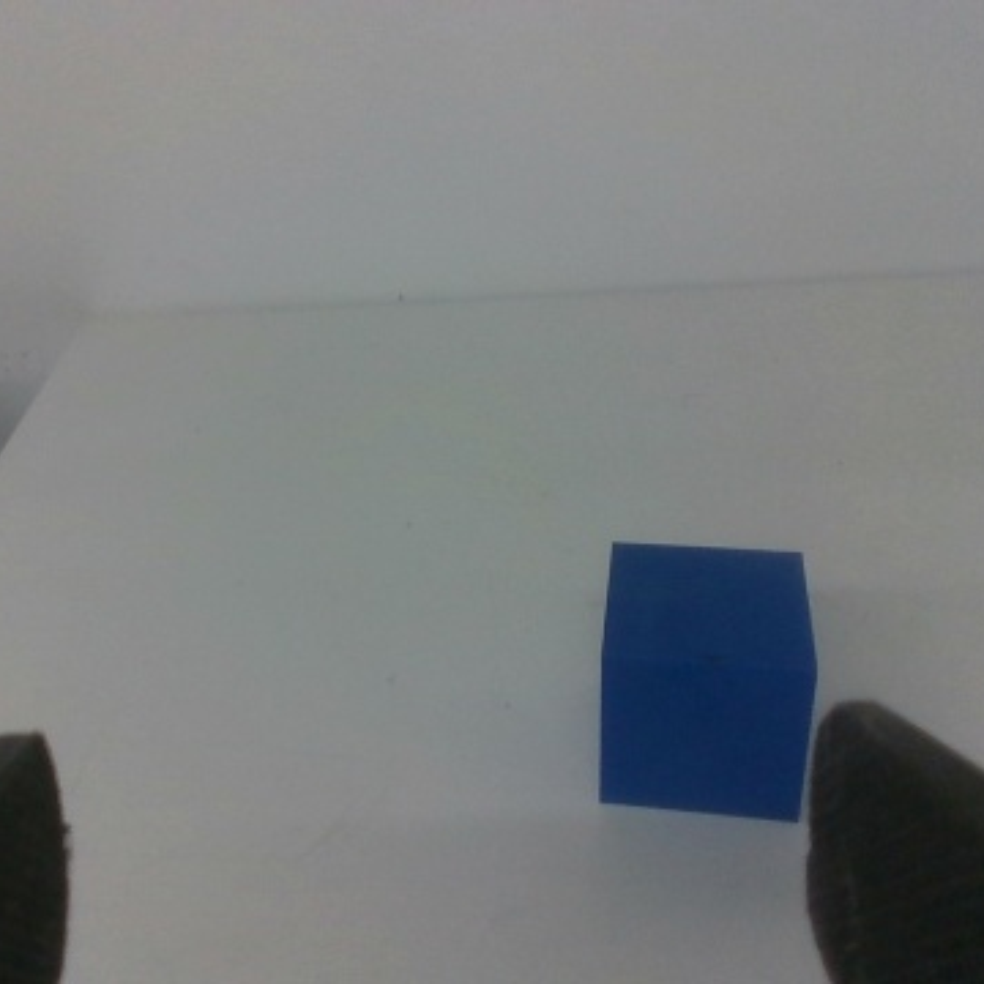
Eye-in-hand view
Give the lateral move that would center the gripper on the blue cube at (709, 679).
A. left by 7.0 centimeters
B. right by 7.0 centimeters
B.
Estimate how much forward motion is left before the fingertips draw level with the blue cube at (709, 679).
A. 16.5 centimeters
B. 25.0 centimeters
A.
